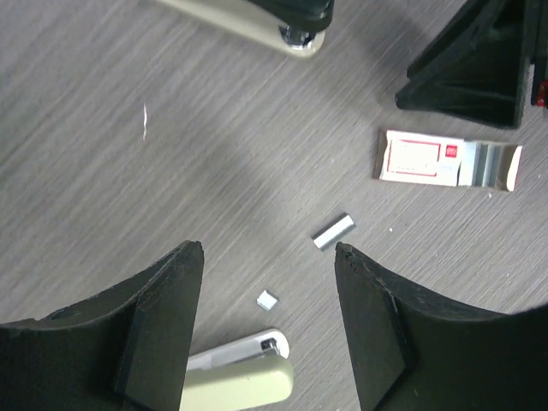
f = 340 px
How far must the end effector move forward until its tips are level with the pink-and-white printed box at <444, 161>? Give it in cm. Roughly 11.8 cm ahead of the tips.
How far must the end effector move forward until its tips are level with the tiny fragment at <268, 299>? Give it in cm. Roughly 3.8 cm ahead of the tips.
What lateral offset do the fingertips have to make up to be aligned with the pink-and-white printed box at <444, 161>? Give it in cm. Approximately 14.1 cm to the right.
